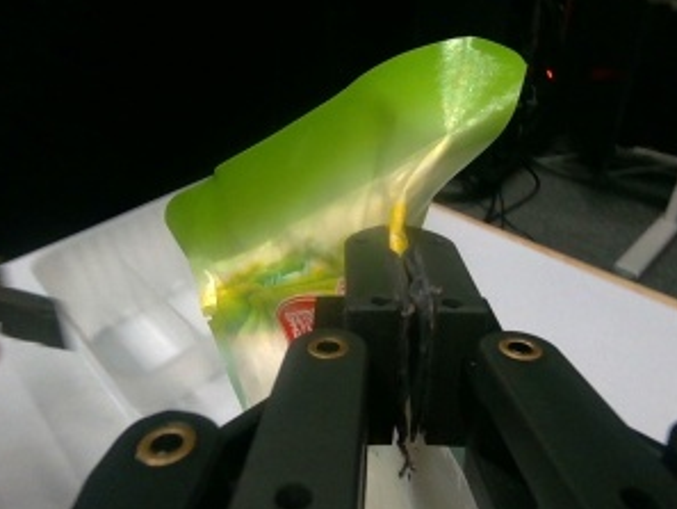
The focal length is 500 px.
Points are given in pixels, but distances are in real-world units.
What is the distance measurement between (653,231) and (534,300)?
1.376m

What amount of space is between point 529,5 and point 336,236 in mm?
1862

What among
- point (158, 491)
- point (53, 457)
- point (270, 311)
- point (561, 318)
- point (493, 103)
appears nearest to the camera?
point (158, 491)

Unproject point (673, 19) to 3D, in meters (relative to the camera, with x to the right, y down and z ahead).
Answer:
(1.161, -0.814, 1.675)

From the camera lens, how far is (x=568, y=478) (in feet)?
0.161

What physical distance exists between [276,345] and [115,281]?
355mm

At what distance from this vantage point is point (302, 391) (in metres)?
0.062

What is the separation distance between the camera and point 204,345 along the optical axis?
37.1 cm

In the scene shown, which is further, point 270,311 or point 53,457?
point 53,457

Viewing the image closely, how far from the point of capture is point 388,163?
5.28 inches

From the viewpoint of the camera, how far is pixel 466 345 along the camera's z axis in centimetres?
7.9

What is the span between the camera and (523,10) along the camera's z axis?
1639 mm

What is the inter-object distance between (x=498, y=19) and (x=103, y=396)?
1549 mm

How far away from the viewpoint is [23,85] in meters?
0.800

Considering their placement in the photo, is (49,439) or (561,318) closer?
(49,439)

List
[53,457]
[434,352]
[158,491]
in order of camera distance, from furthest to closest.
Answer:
[53,457]
[434,352]
[158,491]

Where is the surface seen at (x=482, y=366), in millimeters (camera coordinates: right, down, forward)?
(20, 16, 70)

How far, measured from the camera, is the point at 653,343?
1.315ft

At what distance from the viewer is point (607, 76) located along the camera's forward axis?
6.220ft

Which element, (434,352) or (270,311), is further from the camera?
(270,311)

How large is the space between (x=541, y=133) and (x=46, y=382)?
2.027 m

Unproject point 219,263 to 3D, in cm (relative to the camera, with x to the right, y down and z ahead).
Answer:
(-3.9, 0.3, 16.2)

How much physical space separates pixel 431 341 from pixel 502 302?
1.306ft
